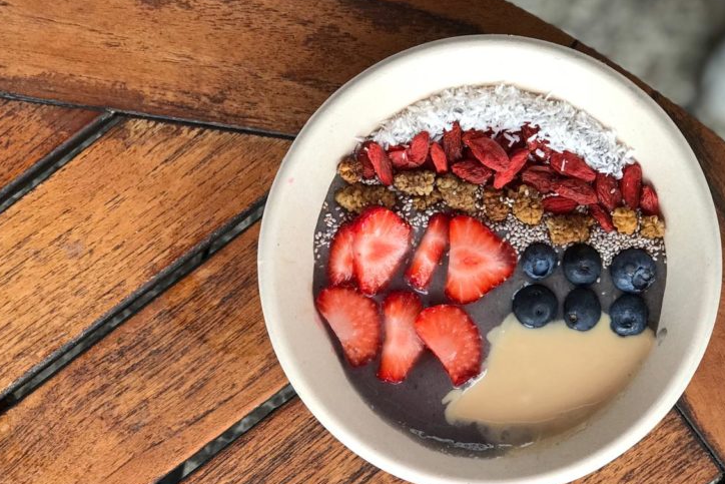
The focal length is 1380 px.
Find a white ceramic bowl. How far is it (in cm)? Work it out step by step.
Pixel: (386, 101)
Edge pixels: (259, 250), (718, 270)
Size in pixels = √((718 - 259)² + (270 - 250)²) = 459 px
True size ≈ 15.4 cm
Depth = focal length × true size / size in pixels = 1380 × 15.4 / 459 = 46.3 cm
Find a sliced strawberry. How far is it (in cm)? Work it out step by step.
Pixel: (379, 249)
Edge pixels: (370, 295), (388, 209)
Size in pixels = √((388 - 370)² + (295 - 209)²) = 88 px
True size ≈ 3.0 cm
Depth = focal length × true size / size in pixels = 1380 × 3.0 / 88 = 47.0 cm
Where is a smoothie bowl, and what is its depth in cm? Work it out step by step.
Pixel: (489, 266)
Edge pixels: (259, 262), (718, 270)
Size in pixels = √((718 - 259)² + (270 - 262)²) = 459 px
True size ≈ 15.9 cm
Depth = focal length × true size / size in pixels = 1380 × 15.9 / 459 = 47.8 cm
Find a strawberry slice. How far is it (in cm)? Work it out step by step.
Pixel: (400, 337)
Edge pixels: (395, 383), (405, 293)
Size in pixels = √((405 - 395)² + (383 - 293)²) = 91 px
True size ≈ 3.2 cm
Depth = focal length × true size / size in pixels = 1380 × 3.2 / 91 = 48.5 cm
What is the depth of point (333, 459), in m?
0.498
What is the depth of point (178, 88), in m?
0.491
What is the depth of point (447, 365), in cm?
47.9
